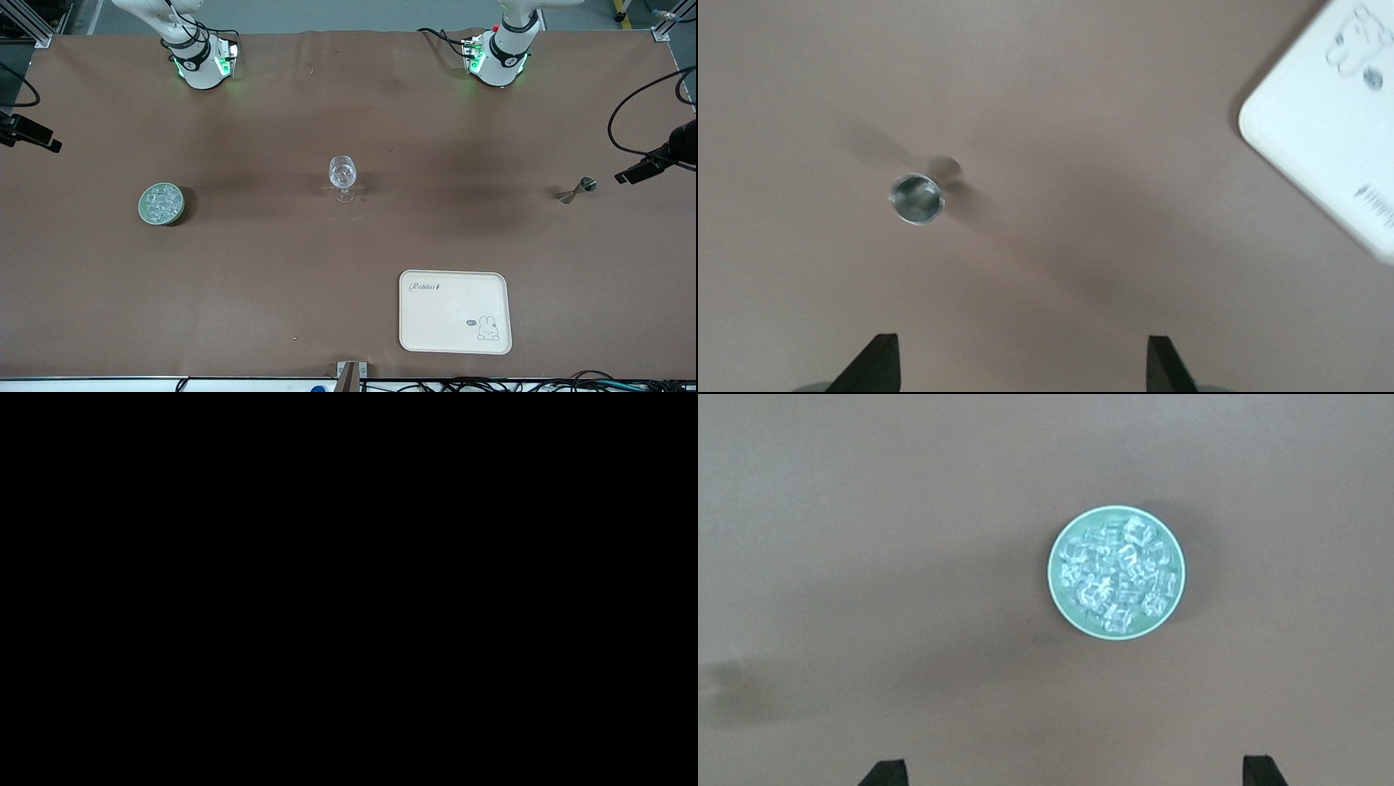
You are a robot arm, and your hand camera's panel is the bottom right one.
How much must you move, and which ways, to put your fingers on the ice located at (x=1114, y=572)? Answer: right 1.5 cm, up 0.1 cm, forward 41.0 cm
